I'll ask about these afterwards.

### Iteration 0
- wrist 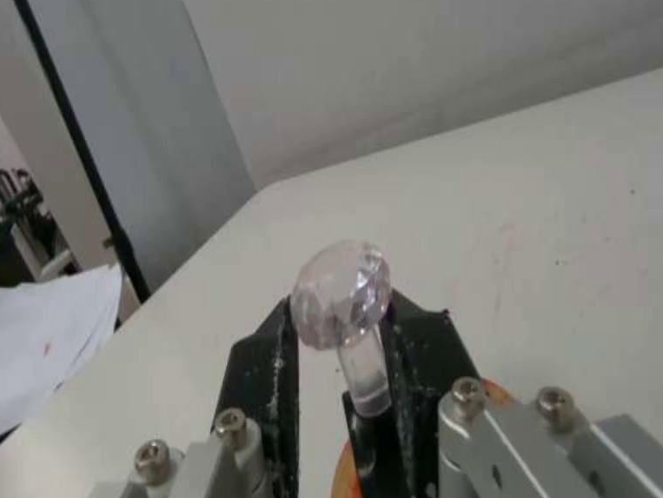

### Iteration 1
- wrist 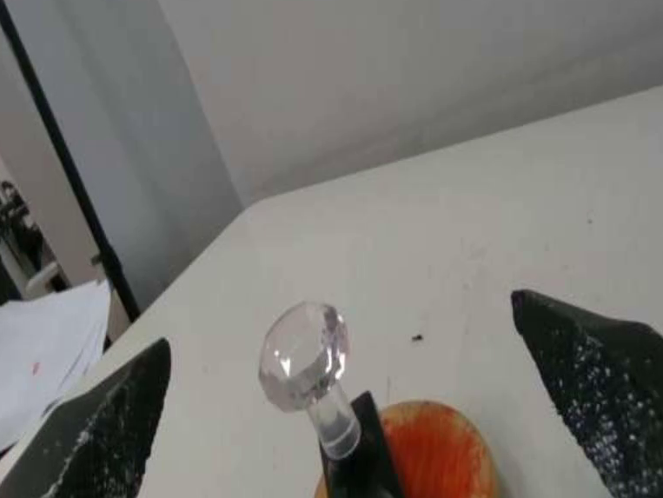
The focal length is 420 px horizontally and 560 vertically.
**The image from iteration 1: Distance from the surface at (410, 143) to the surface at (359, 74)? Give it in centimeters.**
approx 7.4 centimeters

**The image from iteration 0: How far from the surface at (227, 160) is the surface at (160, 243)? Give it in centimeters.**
About 25.1 centimeters apart.

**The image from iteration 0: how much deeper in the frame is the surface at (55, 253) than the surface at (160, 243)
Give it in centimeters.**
Looks like 138.1 centimeters.

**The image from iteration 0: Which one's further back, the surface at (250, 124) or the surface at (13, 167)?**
The surface at (13, 167) is further.

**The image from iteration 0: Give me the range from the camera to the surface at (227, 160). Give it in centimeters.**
The surface at (227, 160) sits about 57.9 centimeters away.

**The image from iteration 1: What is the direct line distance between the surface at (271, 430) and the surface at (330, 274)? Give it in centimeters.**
They're about 11.3 centimeters apart.

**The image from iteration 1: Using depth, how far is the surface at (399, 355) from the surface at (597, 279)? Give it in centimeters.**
9.1 centimeters

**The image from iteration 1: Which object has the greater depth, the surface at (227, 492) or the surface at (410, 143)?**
The more distant is the surface at (410, 143).

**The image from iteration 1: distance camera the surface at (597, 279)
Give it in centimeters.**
Around 18.8 centimeters.

